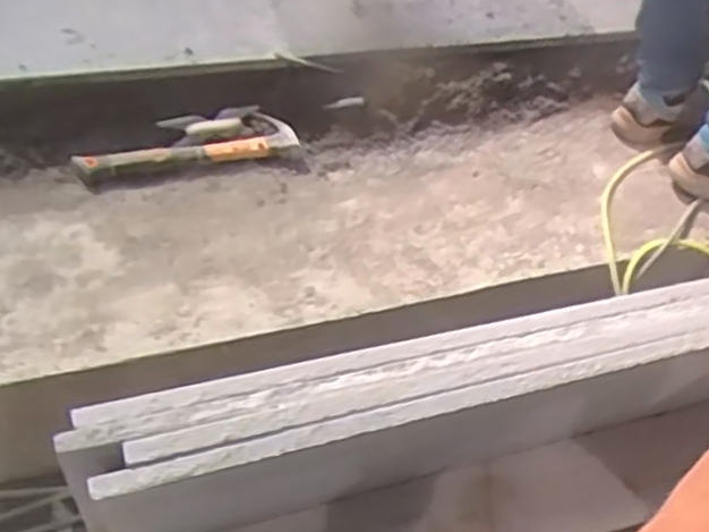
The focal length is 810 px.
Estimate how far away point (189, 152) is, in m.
1.250
